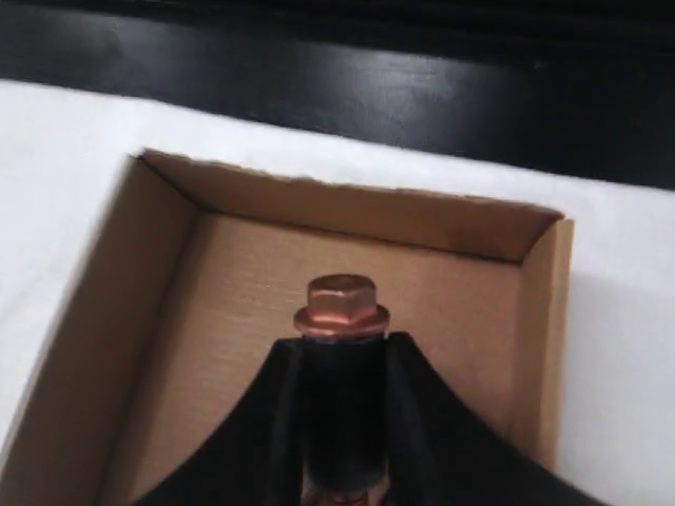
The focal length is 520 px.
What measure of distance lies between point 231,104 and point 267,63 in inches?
1.01

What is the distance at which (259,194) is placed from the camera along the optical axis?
0.609 ft

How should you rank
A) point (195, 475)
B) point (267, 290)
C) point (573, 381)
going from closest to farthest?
point (195, 475) → point (573, 381) → point (267, 290)

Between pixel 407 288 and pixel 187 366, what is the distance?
0.088 metres

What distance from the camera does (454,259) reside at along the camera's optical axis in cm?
19.2

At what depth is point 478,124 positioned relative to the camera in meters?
0.207

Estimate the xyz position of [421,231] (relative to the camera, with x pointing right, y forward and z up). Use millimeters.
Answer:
(29, 182, 0)

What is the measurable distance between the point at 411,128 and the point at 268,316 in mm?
97

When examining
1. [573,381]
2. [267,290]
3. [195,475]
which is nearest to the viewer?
[195,475]

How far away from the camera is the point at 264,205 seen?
0.194 metres

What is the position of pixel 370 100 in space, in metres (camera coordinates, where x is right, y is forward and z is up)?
(0.014, 0.222, 0.056)

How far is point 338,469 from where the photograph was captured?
105 mm

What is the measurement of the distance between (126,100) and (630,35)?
22.0 centimetres

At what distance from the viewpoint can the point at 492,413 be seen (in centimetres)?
17.3

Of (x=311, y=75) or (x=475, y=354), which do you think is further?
(x=311, y=75)

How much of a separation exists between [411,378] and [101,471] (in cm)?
14.6

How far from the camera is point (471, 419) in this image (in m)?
0.086

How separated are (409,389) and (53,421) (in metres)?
0.128

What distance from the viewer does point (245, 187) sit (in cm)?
18.3

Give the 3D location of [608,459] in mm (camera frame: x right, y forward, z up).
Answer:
(81, 157, -69)

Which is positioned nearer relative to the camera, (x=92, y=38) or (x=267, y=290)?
(x=267, y=290)

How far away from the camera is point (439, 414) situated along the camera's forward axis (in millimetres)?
87

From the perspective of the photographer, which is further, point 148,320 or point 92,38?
point 92,38
